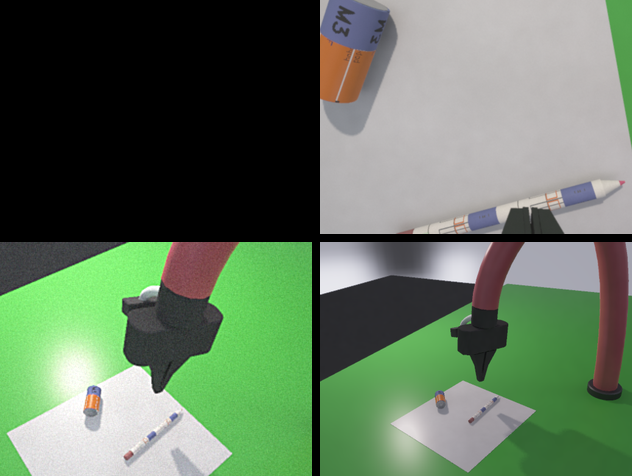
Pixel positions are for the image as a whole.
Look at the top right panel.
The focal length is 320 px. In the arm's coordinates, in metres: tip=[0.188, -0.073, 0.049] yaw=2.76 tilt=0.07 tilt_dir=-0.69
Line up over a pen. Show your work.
Pen: pixel (503, 210)
Going straight down, the gripper lands at: (529, 149)
Offset right in the image ≈ -0.013 m
Offset up in the image ≈ -0.034 m
Image right, in the arm's axes = (cos(yaw), sin(yaw)) = (cos(2.76), sin(2.76)) = (-0.928, 0.372)
Image up, in the arm's axes = (-sin(yaw), cos(yaw)) = (-0.372, -0.928)
Move = offset right · image right + offset up · image up = -0.013 · (-0.928, 0.372) + (-0.034) · (-0.372, -0.928) = (0.025, 0.027) m
Goal = tip + move = (0.188, -0.073) + (0.025, 0.027) = (0.213, -0.046) m
Distance to move = √(0.025² + 0.027²) = 0.037 m
Lined up before moving (within 0.02 m)? 0.037 ≥ 0.02, so no
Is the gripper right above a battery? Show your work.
Battery: pixel (347, 45)
Going straight down, the gripper lands at: (529, 149)
Offset right in the image ≈ -0.086 m
Offset up in the image ≈ 0.056 m
Image right, in the arm's axes = (cos(yaw), sin(yaw)) = (cos(2.76), sin(2.76)) = (-0.928, 0.372)
Image up, in the arm's axes = (-sin(yaw), cos(yaw)) = (-0.372, -0.928)
Move = offset right · image right + offset up · image up = -0.086 · (-0.928, 0.372) + 0.056 · (-0.372, -0.928) = (0.059, -0.084) m
Goal = tip + move = (0.188, -0.073) + (0.059, -0.084) = (0.247, -0.157) m
Distance to move = √(0.059² + (-0.084)²) = 0.103 m
Lined up (within 0.02 m)? 0.103 ≥ 0.02, so no
